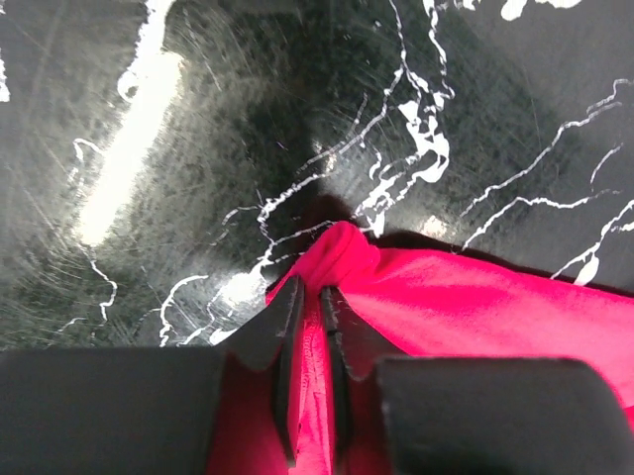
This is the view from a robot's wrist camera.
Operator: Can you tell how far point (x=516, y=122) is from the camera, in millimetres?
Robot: About 138 mm
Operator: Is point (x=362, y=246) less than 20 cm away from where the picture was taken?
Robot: Yes
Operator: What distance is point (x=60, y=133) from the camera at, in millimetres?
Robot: About 118 mm
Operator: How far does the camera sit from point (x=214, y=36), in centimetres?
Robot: About 11.3 cm
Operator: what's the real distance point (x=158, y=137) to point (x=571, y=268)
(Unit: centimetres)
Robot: About 17.9 cm
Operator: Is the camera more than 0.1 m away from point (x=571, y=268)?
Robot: Yes
